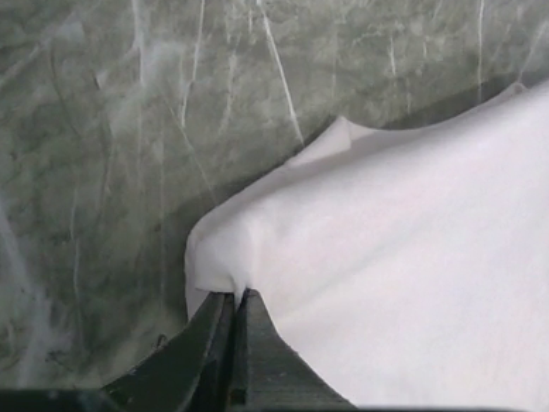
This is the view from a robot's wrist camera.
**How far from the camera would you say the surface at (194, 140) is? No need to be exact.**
179 mm

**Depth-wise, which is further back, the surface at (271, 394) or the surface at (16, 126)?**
The surface at (16, 126)

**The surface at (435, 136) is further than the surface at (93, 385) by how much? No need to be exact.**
60 mm

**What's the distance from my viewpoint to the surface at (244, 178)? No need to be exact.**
194 mm

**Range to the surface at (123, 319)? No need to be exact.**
167 mm

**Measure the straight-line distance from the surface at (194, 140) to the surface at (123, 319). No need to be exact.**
61 mm

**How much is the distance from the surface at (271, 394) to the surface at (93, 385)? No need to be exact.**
104 mm

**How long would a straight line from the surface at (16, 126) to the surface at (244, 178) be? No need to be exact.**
78 mm

